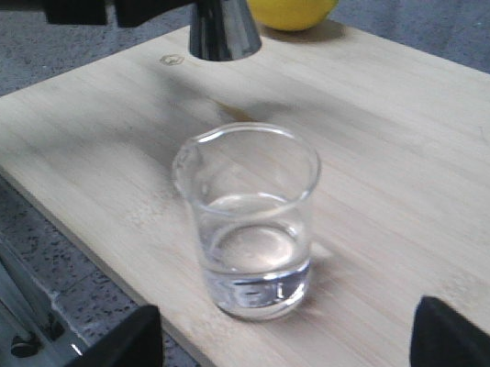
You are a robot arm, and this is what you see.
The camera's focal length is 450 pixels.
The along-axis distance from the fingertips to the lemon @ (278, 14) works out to 27.1 centimetres.
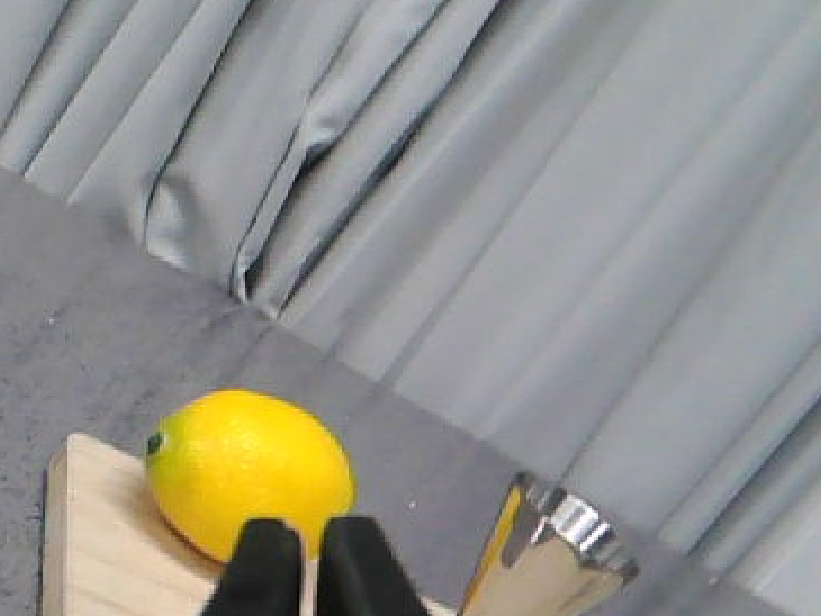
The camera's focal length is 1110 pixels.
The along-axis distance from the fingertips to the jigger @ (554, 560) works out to 18.2 centimetres.
